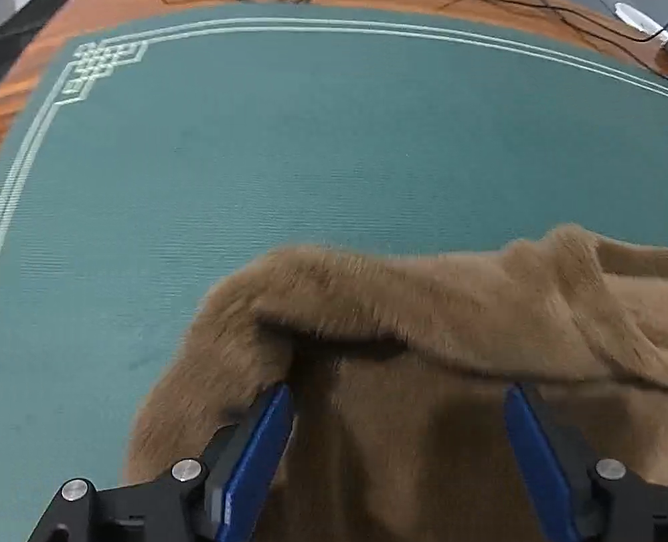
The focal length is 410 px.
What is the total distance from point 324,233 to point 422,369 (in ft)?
0.272

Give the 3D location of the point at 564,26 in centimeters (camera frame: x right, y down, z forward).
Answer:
(25.3, -29.0, 35.8)

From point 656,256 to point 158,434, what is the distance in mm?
229

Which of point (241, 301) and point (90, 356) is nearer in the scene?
point (241, 301)

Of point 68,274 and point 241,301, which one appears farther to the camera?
point 68,274

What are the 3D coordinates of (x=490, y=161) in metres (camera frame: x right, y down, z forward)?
(0.093, -0.067, 0.229)

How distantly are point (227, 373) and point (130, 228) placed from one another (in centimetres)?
11.5

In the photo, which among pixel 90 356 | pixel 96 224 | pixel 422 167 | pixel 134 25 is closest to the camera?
pixel 90 356

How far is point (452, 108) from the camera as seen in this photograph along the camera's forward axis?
25.0 centimetres

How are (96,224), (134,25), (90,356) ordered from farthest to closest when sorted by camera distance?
(134,25), (96,224), (90,356)

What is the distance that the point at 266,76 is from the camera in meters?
0.251

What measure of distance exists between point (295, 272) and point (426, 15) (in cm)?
31.4

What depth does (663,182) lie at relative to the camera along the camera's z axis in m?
0.246

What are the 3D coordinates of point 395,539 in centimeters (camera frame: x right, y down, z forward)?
(1.8, 9.6, 12.3)

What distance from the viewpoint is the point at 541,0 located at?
0.387 metres

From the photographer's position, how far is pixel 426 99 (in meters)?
0.252

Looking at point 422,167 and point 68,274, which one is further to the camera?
point 422,167

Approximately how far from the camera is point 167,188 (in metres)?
0.203

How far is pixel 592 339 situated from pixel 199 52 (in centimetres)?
30.8

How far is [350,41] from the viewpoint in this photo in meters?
0.280

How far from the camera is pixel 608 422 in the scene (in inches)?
5.50

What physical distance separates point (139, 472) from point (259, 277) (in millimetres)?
74

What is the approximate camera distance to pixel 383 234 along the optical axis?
19.8 cm
